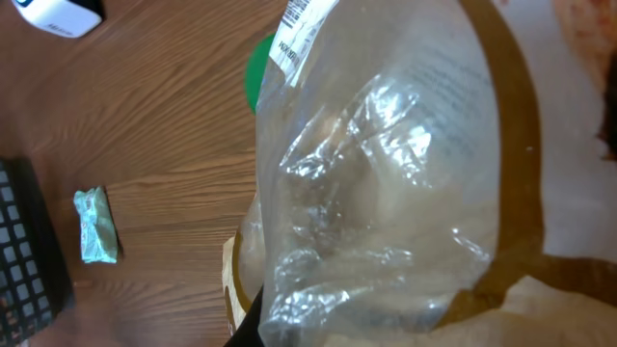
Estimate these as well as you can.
(1) How far apart are the point at (102,18) and the point at (20,281) in real space, point to point?
[a] 205.8 cm [b] 49.9 cm [c] 101.3 cm
Solution: [b] 49.9 cm
(2) Need the closer of the point at (102,18) and the point at (253,90) to the camera.
[a] the point at (253,90) [b] the point at (102,18)
Solution: [a] the point at (253,90)
(3) What depth does the camera see the point at (70,56) at?
[a] 104.8 cm [b] 49.1 cm
Solution: [b] 49.1 cm
(4) Is the point at (153,129) nearer the camera than the point at (76,108) is?
[a] No [b] Yes
Solution: [b] Yes
